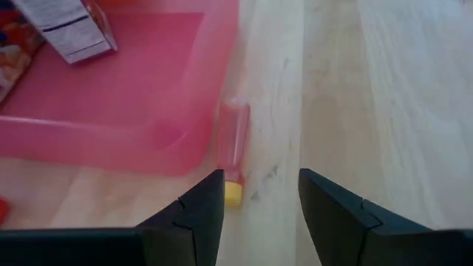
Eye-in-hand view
Operator: left or right: gripper position relative to the small pink bottle in the image?
a: right
b: left
Robot: a
Operator: The small pink bottle is the goal: which vertical direction on screen gets the yellow cap seen at (233, 193) there?
a: up
b: down
Robot: a
Operator: From the camera's perspective, does the hand sit right or left of the yellow cap seen at (233, 193)?
a: left
b: right
Robot: b
